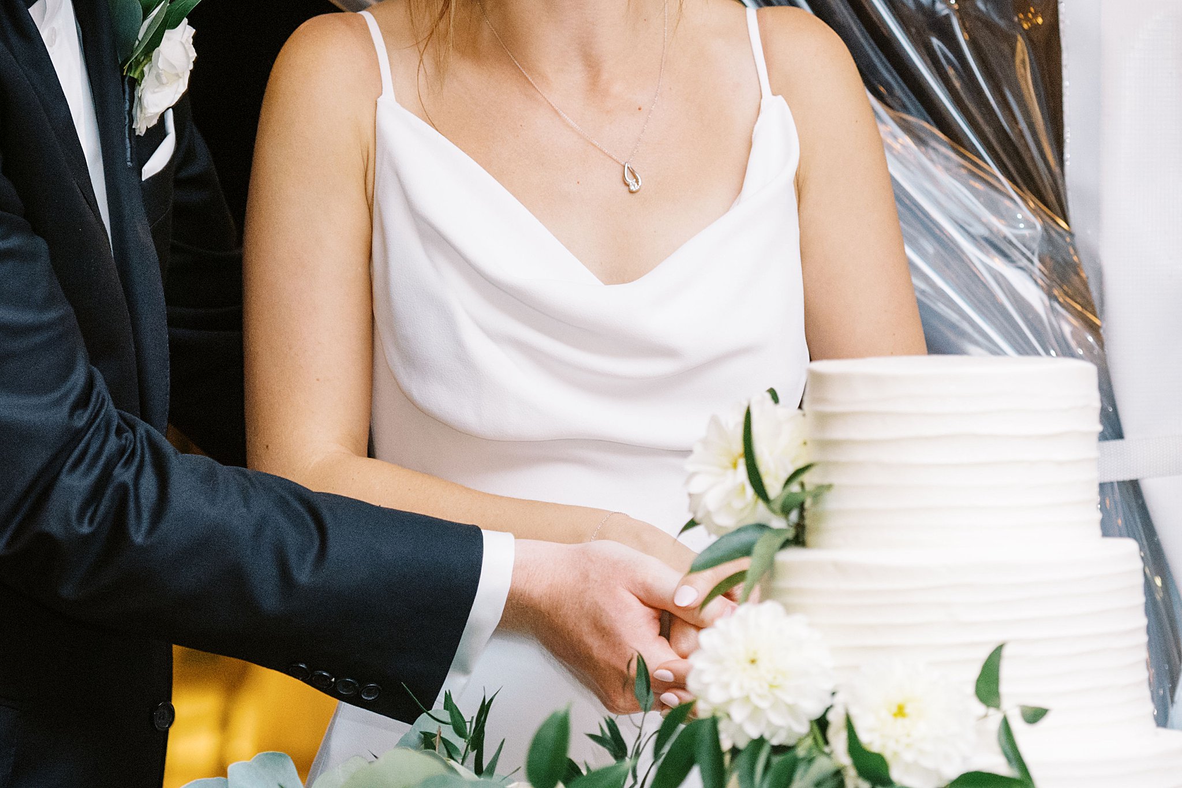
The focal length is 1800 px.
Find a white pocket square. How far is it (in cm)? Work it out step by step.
Position in the image: (162, 149)
Edges: (145, 180), (171, 110)
Span in the image = √((171 - 145)² + (180 - 110)²) = 75 px
Real span ≈ 4.8 cm
Depth = focal length · real span / span in the image = 1800 · 4.8 / 75 = 115.2 cm
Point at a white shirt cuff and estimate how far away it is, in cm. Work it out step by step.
Position in the image: (481, 611)
Edges: (436, 708), (507, 536)
Span in the image = √((507 - 436)² + (708 - 536)²) = 186 px
Real span ≈ 10.3 cm
Depth = focal length · real span / span in the image = 1800 · 10.3 / 186 = 99.7 cm
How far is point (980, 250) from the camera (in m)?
1.363
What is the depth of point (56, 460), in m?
0.926
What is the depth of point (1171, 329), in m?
1.260
